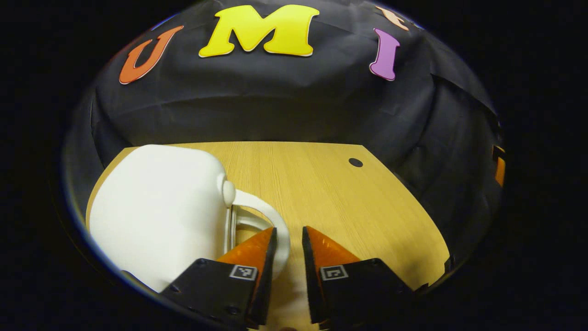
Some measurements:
camera-nearest of the spot at pixel (315,197) and the spot at pixel (324,143): The spot at pixel (315,197)
the spot at pixel (209,138) camera depth: 44.8 centimeters
viewer distance to the spot at pixel (206,142): 46.3 centimeters
straight-line distance the spot at pixel (315,197) to the spot at pixel (226,163): 27.2 centimeters
the spot at pixel (299,102) distance from lens: 43.2 centimeters
